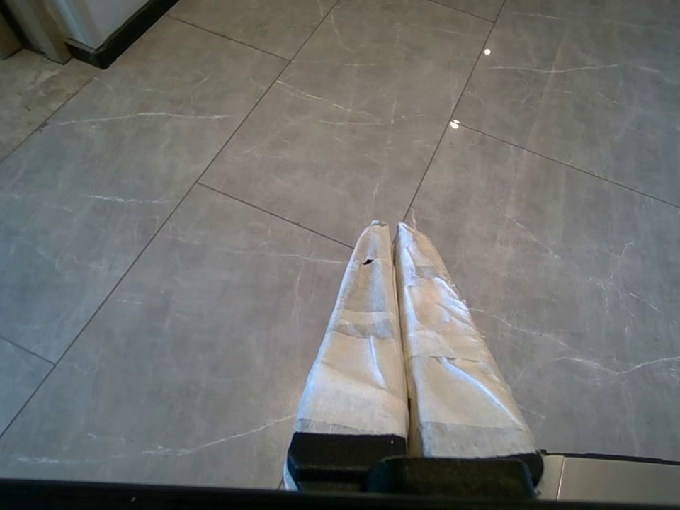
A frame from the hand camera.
Taking depth into account, the point at (133,446) and the point at (669,53) are 64.2 inches apart.
In this image, the depth of the point at (46,457) is roughly 27.7 inches.
Along the optical axis, the point at (630,45) lies beyond the point at (133,446) by 22.6 inches.
From the viewpoint of this photo, the point at (669,53) is 50.6 inches away.
